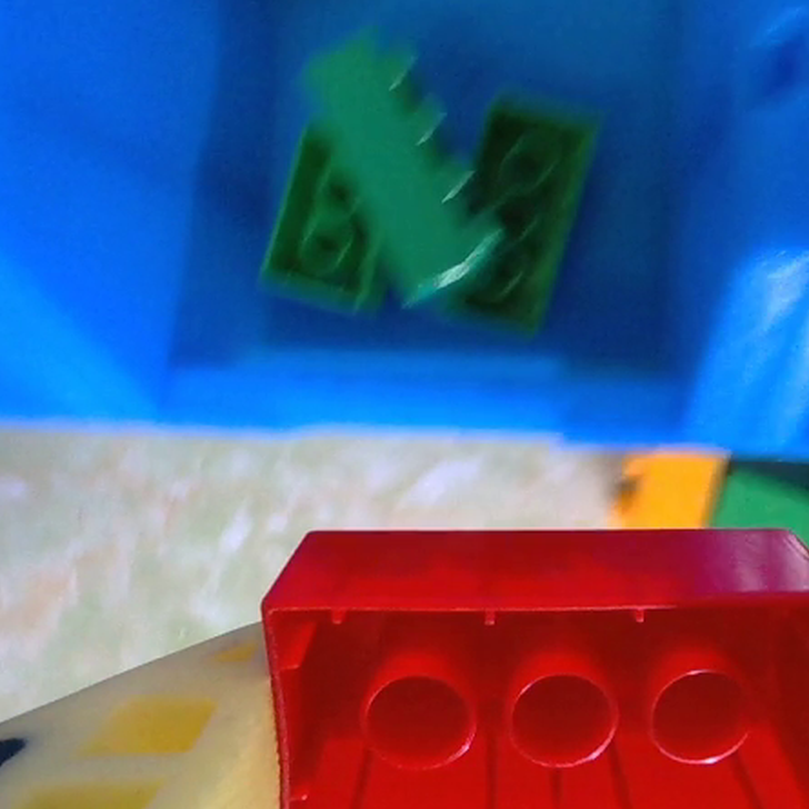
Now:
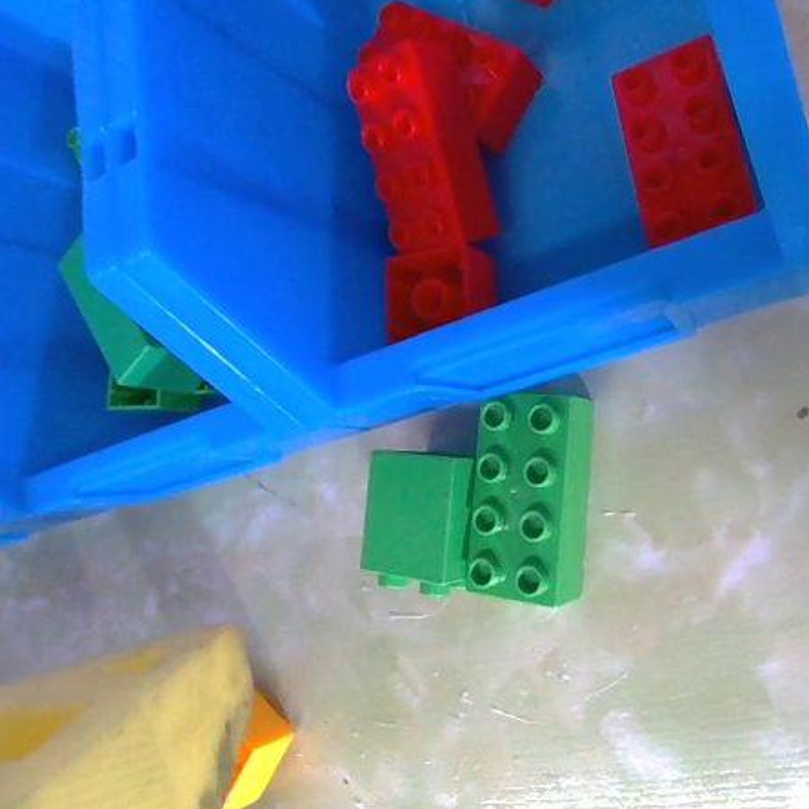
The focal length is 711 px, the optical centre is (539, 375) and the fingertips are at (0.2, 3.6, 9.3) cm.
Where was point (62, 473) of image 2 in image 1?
[256, 384]
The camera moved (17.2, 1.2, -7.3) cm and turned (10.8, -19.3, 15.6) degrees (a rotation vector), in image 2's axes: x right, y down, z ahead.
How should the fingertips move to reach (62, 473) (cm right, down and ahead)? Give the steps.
Same point in image 1: (256, 384)
Lens distortion: small
Corrected for the turn = (256, 384) rotated by (-10.8, 19.3, -15.6) degrees = (533, 556)
Parallax in x = 533 − 62 = 471 px
Pixels from centre = 533 − 539 = -6 px
Depth = (focal length × move right − pixels from centre × move ahead) ÷ parallax = (711 × 17.2 − (-6) × (-7.3)) ÷ 471 = (12229.2 − 43.8) ÷ 471 = 12185.4 ÷ 471 = 25.9 cm
Right of the camera ≈ -17.6 cm
Down from the camera ≈ 3.6 cm
Offset = (right, down, depth) − fingertips = (-17.6, 3.6, 25.9) − (0.2, 3.6, 9.3) = (-17.8, 0.0, 16.6) cm
Between the fingers? no
